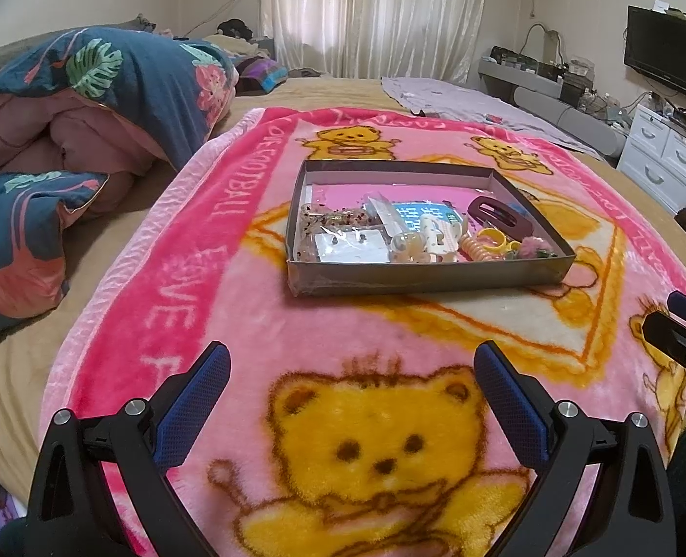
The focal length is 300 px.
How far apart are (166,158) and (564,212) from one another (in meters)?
0.673

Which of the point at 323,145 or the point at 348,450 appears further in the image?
the point at 323,145

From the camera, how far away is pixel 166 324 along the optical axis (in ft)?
0.760

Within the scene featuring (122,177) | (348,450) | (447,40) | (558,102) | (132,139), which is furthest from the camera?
(447,40)

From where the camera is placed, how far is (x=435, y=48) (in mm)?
2090

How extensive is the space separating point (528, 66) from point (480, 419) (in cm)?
322.9

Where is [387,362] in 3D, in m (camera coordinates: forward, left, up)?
(0.213, -0.032, -0.062)

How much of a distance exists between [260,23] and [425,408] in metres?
2.951

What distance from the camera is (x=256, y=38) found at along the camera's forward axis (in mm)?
1918

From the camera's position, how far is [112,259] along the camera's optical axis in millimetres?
314

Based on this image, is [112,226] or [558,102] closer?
[112,226]

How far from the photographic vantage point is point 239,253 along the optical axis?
1.005 feet

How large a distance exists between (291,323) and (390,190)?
0.260 metres

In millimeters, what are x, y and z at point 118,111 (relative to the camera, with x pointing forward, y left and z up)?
(293, 331, 236)

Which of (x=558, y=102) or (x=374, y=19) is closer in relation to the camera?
(x=558, y=102)

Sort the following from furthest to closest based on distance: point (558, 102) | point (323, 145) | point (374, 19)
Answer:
point (374, 19) → point (558, 102) → point (323, 145)

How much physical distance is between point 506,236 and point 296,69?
255.8cm

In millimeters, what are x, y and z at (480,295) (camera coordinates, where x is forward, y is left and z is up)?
(265, -131, -18)

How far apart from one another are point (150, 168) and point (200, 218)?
283 millimetres

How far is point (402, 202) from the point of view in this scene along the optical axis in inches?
15.28

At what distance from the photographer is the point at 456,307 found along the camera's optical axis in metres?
0.254

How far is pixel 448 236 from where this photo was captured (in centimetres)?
28.8

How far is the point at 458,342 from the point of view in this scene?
0.738ft
